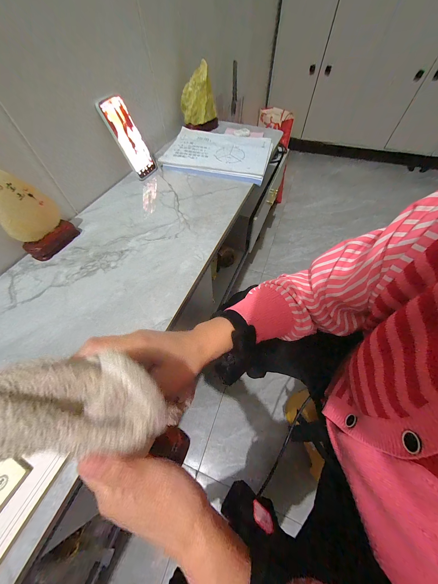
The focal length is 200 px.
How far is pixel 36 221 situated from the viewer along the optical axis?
35.7cm

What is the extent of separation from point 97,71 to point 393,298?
81.5cm

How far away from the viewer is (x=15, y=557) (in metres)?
0.189

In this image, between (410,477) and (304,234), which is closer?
(410,477)

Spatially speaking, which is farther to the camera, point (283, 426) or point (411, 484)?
point (283, 426)

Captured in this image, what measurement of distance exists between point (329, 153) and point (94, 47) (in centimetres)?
226.2

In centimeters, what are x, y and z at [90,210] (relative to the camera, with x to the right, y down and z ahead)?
(-30.3, -19.3, 47.1)

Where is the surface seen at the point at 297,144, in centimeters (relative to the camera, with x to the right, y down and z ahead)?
(72.7, -136.7, 184.1)

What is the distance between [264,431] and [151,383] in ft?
2.210

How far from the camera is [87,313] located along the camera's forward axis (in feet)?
1.060

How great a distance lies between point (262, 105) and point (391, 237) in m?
1.800

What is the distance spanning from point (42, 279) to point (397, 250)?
52.3cm

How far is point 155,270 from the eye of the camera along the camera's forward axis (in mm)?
372

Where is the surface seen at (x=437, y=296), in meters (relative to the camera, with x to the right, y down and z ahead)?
(0.181, 0.004, 0.164)

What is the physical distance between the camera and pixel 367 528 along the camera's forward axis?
22.1 centimetres

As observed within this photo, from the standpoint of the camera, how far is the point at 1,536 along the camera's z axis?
0.195 meters

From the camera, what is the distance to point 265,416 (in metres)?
0.669

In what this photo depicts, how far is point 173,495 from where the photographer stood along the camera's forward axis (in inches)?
6.05

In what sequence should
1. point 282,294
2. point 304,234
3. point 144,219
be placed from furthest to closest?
1. point 304,234
2. point 144,219
3. point 282,294

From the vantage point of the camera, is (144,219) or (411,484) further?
(144,219)

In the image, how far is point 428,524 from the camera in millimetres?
163

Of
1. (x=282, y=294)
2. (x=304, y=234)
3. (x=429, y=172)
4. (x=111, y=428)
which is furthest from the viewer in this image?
(x=429, y=172)

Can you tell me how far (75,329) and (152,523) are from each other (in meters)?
0.261
